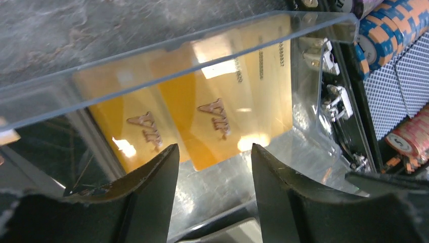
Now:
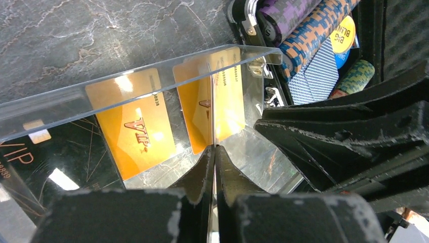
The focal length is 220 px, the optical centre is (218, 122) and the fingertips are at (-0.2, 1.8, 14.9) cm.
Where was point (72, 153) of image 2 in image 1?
[51, 156]
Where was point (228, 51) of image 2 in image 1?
[270, 22]
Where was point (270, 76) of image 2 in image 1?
[334, 70]
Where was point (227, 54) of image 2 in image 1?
[268, 26]
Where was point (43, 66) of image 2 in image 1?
[28, 50]
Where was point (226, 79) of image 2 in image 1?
[264, 64]
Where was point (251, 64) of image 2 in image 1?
[308, 51]
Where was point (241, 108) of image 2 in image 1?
[287, 104]
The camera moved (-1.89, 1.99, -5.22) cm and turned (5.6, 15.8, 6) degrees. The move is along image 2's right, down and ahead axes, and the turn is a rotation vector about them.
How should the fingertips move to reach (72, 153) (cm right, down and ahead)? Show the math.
In image 1: (51, 156)
Lens distortion: small
With the camera's turn undone = (51, 156) rotated by (-5.6, -15.8, -6) degrees = (-74, 221)
Disparity in x = -74 − 72 = -146 px
Pixels from centre = -74 − 218 = -292 px
Depth = (focal length × move right − pixels from centre × move ahead) / disparity = (220 × (-1.89) − (-292) × (-5.22)) / (-146) = (-415.8 − 1524.24) / (-146) = -1940.04 / (-146) = 13.3 cm
Right of the camera = (x − centre x) × depth / focal length = (72 − 218) × 13.3 / 220 = -8.8 cm
Down from the camera = (y − centre y) × depth / focal length = (153 − 122) × 13.3 / 220 = 1.9 cm
From the fingertips = (right, down, depth) − fingertips = (-8.8, 1.9, 13.3) − (-0.2, 1.8, 14.9) = (-8.6, 0.1, -1.6) cm
Would the fingertips close on that exact spot? no
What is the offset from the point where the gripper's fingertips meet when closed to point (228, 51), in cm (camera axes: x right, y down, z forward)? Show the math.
In image 1: (270, 22)
Lens distortion: small
With the camera's turn undone = (270, 22) rotated by (-5.6, -15.8, -6) degrees = (199, 47)
Disparity in x = 199 − 228 = -29 px
Pixels from centre = 199 − 218 = -19 px
Depth = (focal length × move right − pixels from centre × move ahead) / disparity = (220 × (-1.89) − (-19) × (-5.22)) / (-29) = (-415.8 − 99.18) / (-29) = -514.98 / (-29) = 17.8 cm
Right of the camera = (x − centre x) × depth / focal length = (228 − 218) × 17.8 / 220 = 0.8 cm
Down from the camera = (y − centre y) × depth / focal length = (51 − 122) × 17.8 / 220 = -5.7 cm
From the fingertips = (right, down, depth) − fingertips = (0.8, -5.7, 17.8) − (-0.2, 1.8, 14.9) = (1.0, -7.5, 2.9) cm
Would the fingertips close on that exact spot? no
